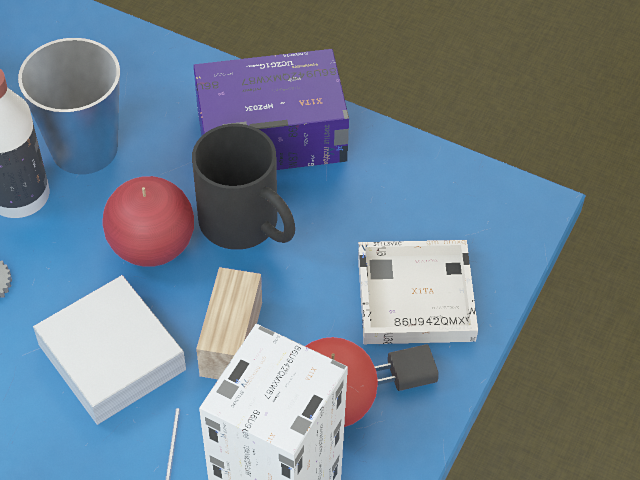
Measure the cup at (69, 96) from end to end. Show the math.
True size ≈ 12.3 cm
Edges: (69, 38), (69, 171)
Size in pixels = 171 − 38 = 133 px
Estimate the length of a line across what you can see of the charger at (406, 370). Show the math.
True size ≈ 3.2 cm
Edges: (401, 350), (410, 387)
Size in pixels = √((410 − 401)² + (387 − 350)²) = 38 px
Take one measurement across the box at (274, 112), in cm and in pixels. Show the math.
True size ≈ 13.3 cm
Edges: (199, 121), (345, 104)
Size in pixels = √((345 − 199)² + (121 − 104)²) = 147 px
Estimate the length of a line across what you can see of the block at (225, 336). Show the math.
True size ≈ 9.3 cm
Edges: (214, 378), (244, 271)
Size in pixels = √((244 − 214)² + (378 − 271)²) = 111 px
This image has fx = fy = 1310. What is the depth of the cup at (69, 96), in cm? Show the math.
Distance = focal length × true size / size in pixels = 1310 × 12.3 / 133 = 121.2 cm
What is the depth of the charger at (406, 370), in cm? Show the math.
Distance = focal length × true size / size in pixels = 1310 × 3.2 / 38 = 110.3 cm
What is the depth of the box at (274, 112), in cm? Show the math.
Distance = focal length × true size / size in pixels = 1310 × 13.3 / 147 = 118.5 cm
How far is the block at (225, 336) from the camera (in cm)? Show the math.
Distance = focal length × true size / size in pixels = 1310 × 9.3 / 111 = 109.8 cm
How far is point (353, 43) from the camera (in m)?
2.170
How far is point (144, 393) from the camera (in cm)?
108.5
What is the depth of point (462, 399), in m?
1.090
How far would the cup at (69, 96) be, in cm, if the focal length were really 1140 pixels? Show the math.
Distance = focal length × true size / size in pixels = 1140 × 12.3 / 133 = 105.4 cm
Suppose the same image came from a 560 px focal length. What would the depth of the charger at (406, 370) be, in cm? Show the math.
Distance = focal length × true size / size in pixels = 560 × 3.2 / 38 = 47.2 cm
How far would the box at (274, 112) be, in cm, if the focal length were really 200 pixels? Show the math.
Distance = focal length × true size / size in pixels = 200 × 13.3 / 147 = 18.1 cm
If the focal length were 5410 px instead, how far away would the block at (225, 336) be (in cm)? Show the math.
Distance = focal length × true size / size in pixels = 5410 × 9.3 / 111 = 453.3 cm
